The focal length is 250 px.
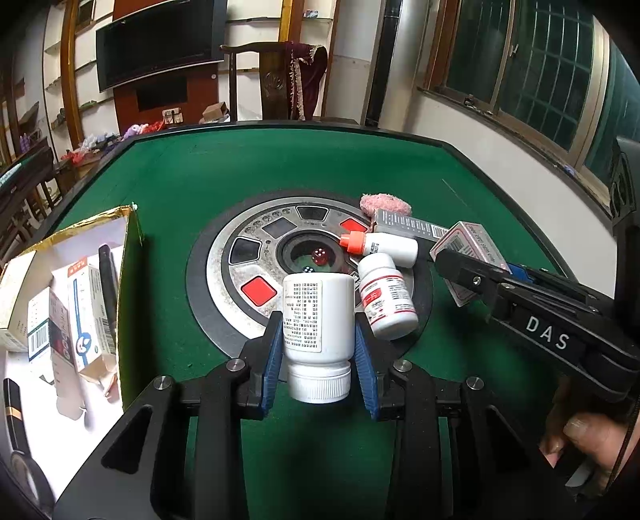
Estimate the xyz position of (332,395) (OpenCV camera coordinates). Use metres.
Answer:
(0.006, 0.056, 0.092)

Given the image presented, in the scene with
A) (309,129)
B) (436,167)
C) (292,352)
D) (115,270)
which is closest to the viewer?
(292,352)

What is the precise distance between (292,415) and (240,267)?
12.7cm

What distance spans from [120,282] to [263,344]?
0.396 feet

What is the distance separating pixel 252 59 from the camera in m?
1.44

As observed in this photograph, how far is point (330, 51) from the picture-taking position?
138.9 cm

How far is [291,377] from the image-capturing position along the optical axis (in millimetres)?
98

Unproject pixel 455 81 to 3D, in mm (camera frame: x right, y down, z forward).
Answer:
(1019, -1336, 1234)

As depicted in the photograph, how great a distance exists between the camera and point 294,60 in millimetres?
809

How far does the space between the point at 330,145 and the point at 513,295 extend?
0.43 meters

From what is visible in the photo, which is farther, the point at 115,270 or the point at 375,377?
the point at 115,270

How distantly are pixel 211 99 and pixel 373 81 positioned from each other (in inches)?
52.26

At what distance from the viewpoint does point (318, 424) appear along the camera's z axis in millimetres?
128

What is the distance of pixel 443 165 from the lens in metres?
0.45

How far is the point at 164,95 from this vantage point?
1.47 meters

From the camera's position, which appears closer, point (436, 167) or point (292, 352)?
point (292, 352)

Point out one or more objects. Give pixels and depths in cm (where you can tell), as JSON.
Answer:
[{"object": "red-labelled white bottle", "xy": [386, 297], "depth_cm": 15.9}, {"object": "round dice panel", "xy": [256, 256], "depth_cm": 21.6}, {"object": "white pill bottle", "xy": [317, 320], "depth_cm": 9.6}, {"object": "orange-capped dropper bottle", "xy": [380, 245], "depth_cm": 20.6}, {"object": "open box", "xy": [60, 288]}]

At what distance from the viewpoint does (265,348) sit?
0.289 feet
